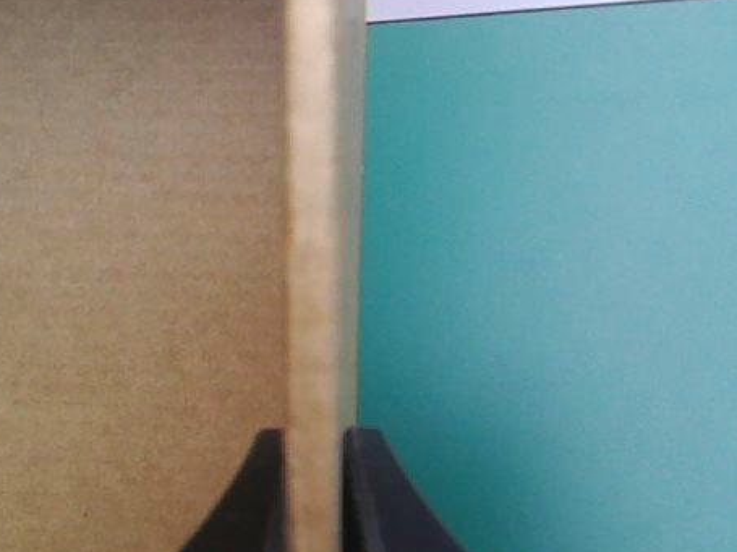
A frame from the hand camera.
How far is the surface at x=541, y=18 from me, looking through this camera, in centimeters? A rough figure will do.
37 centimeters
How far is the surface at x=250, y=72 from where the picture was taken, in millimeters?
151 millimeters
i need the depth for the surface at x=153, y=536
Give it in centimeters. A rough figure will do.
16 centimeters
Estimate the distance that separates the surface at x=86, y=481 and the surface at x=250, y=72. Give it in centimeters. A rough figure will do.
9 centimeters
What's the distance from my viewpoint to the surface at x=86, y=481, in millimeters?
161 millimeters
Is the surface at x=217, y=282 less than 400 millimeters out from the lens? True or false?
True
